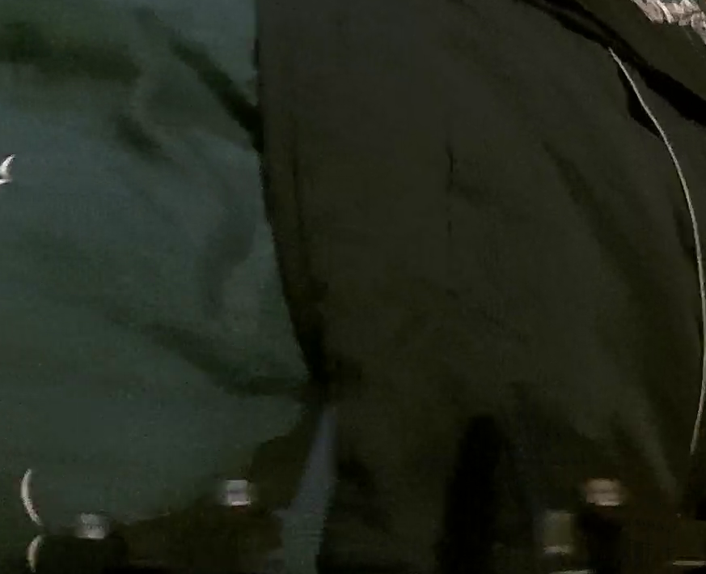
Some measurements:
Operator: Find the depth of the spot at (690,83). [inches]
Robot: About 12.0 inches.
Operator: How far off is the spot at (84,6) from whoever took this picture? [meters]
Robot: Approximately 0.128 meters.
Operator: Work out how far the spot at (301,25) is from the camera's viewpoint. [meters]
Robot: 0.166 meters or so.
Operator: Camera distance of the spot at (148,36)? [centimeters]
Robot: 13.4 centimeters, roughly.
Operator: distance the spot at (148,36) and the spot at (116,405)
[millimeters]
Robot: They're about 111 millimeters apart.
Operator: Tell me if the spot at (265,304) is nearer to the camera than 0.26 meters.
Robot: Yes.
